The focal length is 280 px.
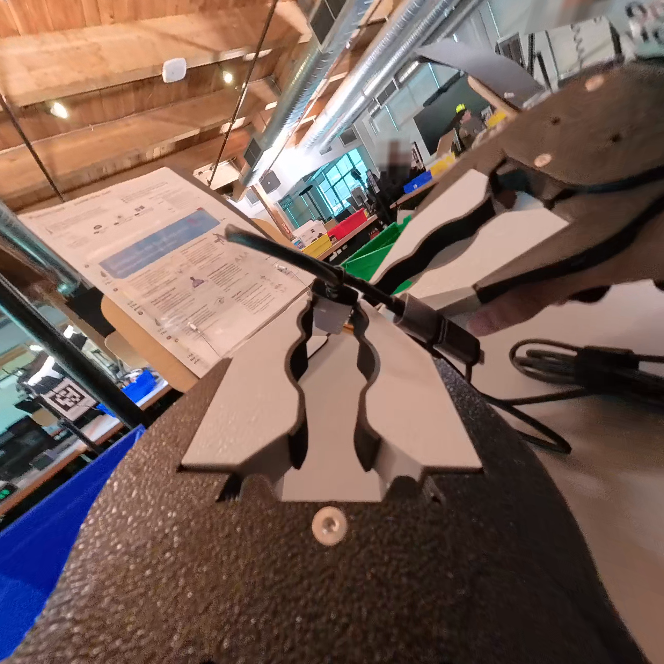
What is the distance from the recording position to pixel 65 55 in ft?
7.89

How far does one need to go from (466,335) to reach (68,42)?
4087mm

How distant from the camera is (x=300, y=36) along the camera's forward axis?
370.3 centimetres

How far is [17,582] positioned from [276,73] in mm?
6358

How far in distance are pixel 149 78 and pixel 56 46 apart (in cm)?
114.7

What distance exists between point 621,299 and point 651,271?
0.16m

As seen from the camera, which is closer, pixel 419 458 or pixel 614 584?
pixel 419 458

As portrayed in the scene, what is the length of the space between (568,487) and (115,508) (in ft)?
0.66

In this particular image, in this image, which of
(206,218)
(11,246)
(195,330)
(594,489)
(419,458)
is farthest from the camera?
(11,246)

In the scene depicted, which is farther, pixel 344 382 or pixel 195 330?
pixel 195 330

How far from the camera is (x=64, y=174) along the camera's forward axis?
3322mm

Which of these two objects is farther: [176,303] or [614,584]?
[176,303]

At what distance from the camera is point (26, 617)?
1.028 ft

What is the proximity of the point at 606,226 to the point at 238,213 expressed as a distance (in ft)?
2.00

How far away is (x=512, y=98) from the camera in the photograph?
92.4cm

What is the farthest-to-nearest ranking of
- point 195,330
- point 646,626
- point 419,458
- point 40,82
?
point 40,82, point 195,330, point 646,626, point 419,458

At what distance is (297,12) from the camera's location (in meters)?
3.66

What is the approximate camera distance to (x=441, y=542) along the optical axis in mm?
48

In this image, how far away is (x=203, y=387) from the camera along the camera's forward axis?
0.08 m

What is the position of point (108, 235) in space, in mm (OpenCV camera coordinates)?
(-395, -170, 496)

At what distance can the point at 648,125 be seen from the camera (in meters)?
0.10

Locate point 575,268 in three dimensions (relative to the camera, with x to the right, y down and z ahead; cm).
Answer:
(9.5, -2.5, 11.1)

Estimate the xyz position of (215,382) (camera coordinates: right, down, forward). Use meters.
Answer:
(-0.036, 0.015, 0.085)
